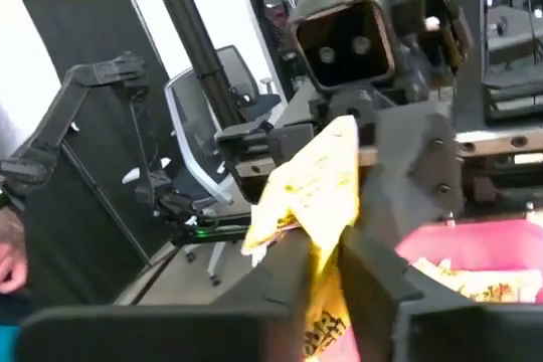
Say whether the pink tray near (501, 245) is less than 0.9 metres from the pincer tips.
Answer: Yep.
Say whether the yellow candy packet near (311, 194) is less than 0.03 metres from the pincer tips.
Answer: Yep.
